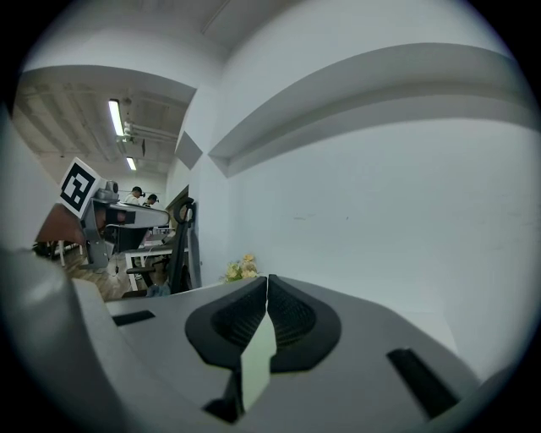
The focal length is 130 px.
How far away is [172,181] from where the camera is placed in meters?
2.554

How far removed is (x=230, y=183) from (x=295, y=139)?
0.521 m

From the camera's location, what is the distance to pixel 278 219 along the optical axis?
54.9 centimetres

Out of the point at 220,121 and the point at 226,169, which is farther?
the point at 226,169

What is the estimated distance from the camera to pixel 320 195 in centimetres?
42.3

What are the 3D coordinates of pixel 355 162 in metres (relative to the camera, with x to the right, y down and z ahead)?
(0.259, -0.160, 0.341)

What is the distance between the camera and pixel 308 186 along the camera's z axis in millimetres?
455

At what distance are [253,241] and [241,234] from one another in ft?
0.363

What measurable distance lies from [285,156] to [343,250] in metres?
0.435

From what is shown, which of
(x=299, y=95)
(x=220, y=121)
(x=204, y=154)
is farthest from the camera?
(x=204, y=154)

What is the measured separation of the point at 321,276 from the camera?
411mm

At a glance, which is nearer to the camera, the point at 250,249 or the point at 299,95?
the point at 299,95

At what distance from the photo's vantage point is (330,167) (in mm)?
396

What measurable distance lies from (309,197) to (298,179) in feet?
0.283

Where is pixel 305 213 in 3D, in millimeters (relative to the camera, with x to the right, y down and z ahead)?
(124, -2, 463)

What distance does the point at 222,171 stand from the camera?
849 millimetres

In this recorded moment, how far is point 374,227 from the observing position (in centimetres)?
31.0
